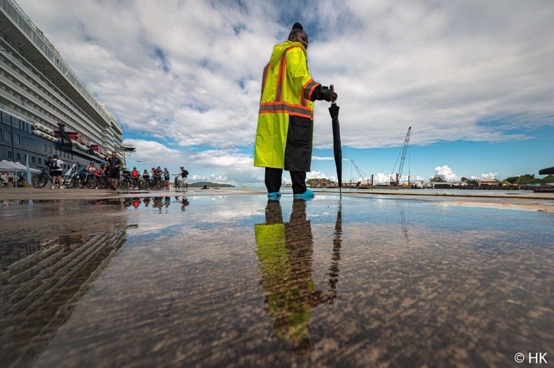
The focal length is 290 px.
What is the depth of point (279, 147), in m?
2.583
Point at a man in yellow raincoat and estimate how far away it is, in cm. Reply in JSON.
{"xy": [287, 116], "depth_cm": 257.9}
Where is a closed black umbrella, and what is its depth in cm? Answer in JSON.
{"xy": [337, 141], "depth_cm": 273.1}
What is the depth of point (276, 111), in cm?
259.2
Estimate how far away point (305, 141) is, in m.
2.630
